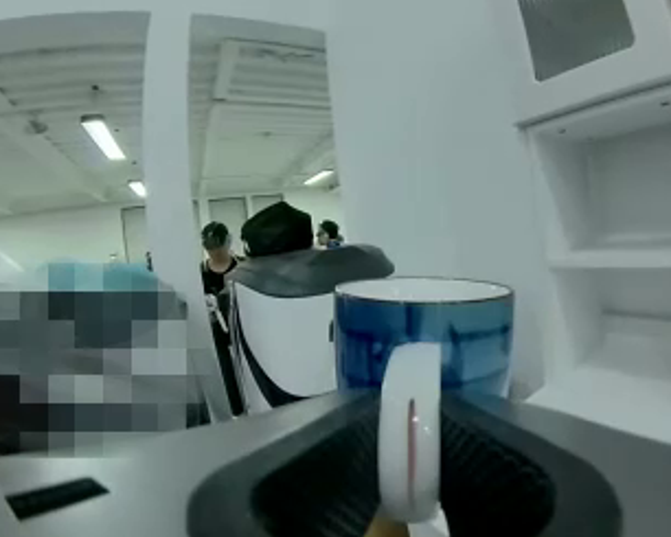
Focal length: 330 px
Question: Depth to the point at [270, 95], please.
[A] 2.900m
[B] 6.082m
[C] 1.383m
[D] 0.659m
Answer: A

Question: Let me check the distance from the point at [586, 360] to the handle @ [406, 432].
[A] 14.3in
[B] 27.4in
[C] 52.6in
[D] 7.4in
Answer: B

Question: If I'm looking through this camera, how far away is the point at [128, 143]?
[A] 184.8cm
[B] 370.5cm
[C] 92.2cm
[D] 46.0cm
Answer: B

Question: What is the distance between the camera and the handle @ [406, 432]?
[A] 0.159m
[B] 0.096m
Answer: B

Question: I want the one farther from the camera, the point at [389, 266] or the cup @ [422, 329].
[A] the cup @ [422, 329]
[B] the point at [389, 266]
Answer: B

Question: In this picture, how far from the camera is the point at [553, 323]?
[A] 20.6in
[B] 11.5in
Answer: A

